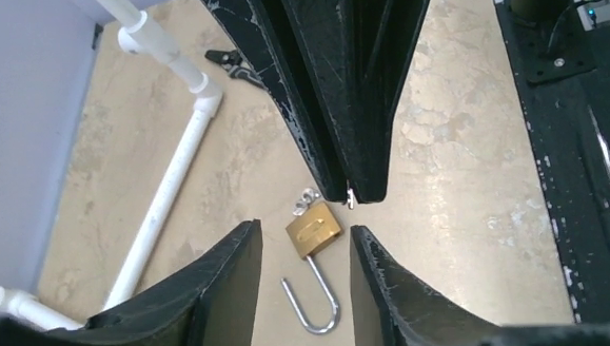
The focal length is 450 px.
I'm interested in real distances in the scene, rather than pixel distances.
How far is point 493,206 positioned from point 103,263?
0.53m

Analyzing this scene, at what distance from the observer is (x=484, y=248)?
1.452 feet

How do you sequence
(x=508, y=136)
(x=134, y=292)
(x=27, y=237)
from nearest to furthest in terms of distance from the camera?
(x=508, y=136) → (x=134, y=292) → (x=27, y=237)

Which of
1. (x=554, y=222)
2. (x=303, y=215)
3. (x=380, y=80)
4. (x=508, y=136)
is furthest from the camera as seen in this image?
(x=303, y=215)

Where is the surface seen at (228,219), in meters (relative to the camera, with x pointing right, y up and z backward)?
(-0.098, -0.060, -0.593)

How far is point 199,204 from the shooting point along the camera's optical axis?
62.3 centimetres

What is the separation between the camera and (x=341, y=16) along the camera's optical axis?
108mm

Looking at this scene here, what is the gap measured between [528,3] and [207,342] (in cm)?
50.4

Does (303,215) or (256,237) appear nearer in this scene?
(256,237)

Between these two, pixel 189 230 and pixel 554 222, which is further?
pixel 189 230

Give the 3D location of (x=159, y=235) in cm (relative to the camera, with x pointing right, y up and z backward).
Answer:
(-19.8, -8.5, -63.1)

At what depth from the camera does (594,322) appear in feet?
1.23

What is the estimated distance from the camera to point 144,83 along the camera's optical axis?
0.78m

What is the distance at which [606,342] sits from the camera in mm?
32

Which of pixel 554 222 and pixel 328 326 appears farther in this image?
pixel 328 326

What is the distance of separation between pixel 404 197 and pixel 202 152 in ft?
1.01

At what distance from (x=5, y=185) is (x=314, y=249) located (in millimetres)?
514

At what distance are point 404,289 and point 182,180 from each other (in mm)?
585

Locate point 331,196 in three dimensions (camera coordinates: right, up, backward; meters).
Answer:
(0.009, -0.007, -0.144)

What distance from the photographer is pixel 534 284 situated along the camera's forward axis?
41.1 cm

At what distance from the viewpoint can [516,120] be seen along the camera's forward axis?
47.7 cm

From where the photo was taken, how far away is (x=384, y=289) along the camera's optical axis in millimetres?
90

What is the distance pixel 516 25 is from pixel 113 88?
2.180 ft
